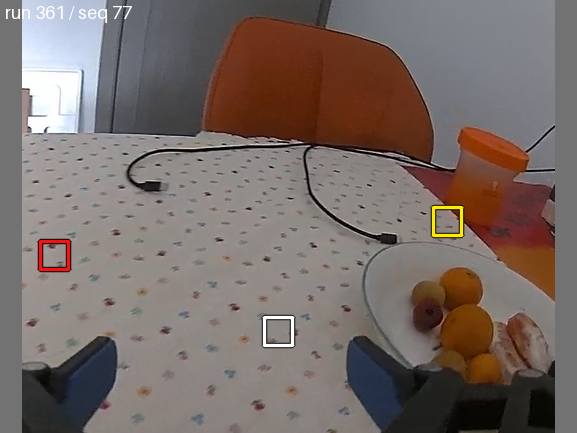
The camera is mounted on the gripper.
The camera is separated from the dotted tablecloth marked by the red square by 318 mm.
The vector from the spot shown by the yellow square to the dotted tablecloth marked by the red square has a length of 437 mm.
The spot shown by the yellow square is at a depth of 545 mm.
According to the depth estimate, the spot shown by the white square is 311 mm from the camera.
